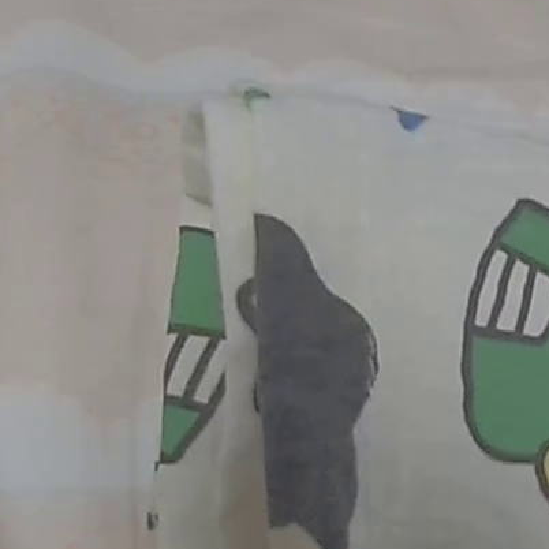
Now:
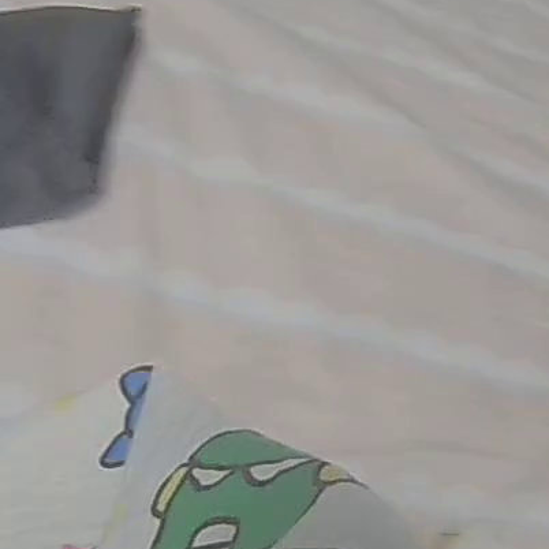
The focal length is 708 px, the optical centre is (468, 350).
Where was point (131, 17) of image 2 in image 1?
out of view
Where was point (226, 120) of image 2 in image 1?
out of view
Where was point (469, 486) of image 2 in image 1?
out of view
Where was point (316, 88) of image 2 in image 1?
out of view
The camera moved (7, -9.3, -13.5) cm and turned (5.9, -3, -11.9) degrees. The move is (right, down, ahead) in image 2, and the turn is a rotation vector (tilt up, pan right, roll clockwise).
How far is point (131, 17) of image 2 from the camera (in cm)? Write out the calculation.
Same point in image 1: out of view, so can't triangulate
Depth ≈ 33.8 cm
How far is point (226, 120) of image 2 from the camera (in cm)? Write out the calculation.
Same point in image 1: out of view, so can't triangulate
Depth ≈ 37.0 cm
